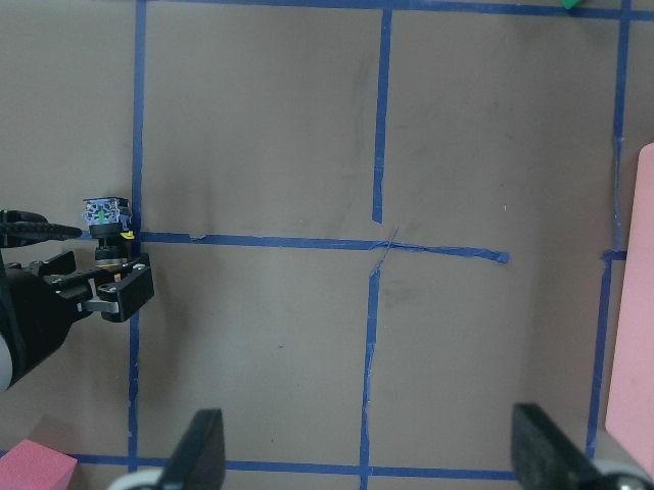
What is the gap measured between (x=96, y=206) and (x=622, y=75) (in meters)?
0.528

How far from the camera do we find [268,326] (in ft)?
1.598

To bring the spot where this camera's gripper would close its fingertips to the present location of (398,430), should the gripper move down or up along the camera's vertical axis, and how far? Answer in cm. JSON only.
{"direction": "down", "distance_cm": 13.4}

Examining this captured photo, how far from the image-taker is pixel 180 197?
478 mm

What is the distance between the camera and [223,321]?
0.487 m

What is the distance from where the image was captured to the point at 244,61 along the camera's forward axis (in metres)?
0.466

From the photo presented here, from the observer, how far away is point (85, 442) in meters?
0.498

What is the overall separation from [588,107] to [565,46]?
64 mm

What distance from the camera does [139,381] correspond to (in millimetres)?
492

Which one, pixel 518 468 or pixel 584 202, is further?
pixel 584 202

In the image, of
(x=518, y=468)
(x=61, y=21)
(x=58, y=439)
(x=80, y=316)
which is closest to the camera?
(x=518, y=468)

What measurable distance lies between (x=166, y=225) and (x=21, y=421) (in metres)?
0.260

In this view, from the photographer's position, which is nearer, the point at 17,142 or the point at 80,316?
the point at 80,316

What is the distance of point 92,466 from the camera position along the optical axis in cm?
50.0

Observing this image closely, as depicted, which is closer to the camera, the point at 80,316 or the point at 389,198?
the point at 80,316

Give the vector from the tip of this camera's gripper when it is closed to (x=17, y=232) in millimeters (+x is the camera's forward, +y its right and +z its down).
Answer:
(189, -241, -68)

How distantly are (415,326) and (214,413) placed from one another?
36.8 cm

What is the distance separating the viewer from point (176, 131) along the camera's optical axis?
472 millimetres

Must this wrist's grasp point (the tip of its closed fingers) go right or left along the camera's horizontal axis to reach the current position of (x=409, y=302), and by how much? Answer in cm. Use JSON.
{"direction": "right", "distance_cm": 7.0}

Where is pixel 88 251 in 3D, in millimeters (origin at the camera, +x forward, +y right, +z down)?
(482, -244, 5)

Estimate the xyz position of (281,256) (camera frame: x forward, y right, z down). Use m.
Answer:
(0.481, -0.047, 0.010)

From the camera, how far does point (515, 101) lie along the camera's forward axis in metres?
0.468

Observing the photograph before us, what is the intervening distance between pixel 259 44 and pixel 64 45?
0.192 meters

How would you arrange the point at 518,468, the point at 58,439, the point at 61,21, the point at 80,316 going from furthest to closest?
the point at 58,439, the point at 61,21, the point at 80,316, the point at 518,468

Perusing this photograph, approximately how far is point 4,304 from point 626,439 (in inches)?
21.19

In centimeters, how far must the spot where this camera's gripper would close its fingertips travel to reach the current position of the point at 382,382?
34.4

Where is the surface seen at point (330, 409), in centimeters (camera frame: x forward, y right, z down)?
(49.3, 0.2, 17.0)
